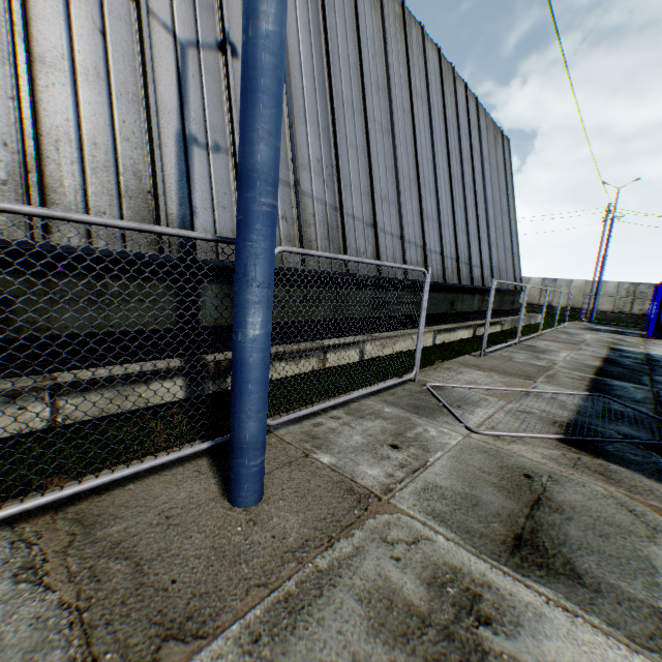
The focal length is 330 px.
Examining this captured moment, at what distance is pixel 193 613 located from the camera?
183 cm

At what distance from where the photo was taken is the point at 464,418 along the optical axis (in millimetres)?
4809

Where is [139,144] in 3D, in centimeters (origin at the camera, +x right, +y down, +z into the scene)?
(-284, -276, 489)

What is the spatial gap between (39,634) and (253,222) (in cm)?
256

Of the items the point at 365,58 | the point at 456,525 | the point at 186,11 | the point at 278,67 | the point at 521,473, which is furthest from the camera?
the point at 365,58

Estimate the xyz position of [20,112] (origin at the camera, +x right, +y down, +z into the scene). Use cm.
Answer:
(-370, -261, 394)

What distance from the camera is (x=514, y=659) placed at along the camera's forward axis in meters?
1.73

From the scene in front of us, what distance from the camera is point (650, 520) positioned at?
115 inches

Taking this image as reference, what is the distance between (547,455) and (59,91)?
7578mm

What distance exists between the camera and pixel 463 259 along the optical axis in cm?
1416

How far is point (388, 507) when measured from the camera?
2822 millimetres

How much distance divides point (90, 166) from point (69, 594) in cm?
481

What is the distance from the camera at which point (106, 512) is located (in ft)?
8.25

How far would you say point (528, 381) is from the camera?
7.23 m

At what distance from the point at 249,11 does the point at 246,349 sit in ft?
7.27

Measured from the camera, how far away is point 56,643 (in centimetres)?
164

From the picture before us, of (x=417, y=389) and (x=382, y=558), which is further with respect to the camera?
(x=417, y=389)

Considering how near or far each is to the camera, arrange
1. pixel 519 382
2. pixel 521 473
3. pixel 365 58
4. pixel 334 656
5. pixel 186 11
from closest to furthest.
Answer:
1. pixel 334 656
2. pixel 521 473
3. pixel 186 11
4. pixel 519 382
5. pixel 365 58

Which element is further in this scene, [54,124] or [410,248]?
[410,248]

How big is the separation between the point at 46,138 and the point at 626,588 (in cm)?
712

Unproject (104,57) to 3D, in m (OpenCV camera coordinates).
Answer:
(-3.17, -3.83, 4.64)

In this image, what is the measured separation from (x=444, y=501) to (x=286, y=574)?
1.55m

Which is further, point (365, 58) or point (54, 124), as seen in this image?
point (365, 58)
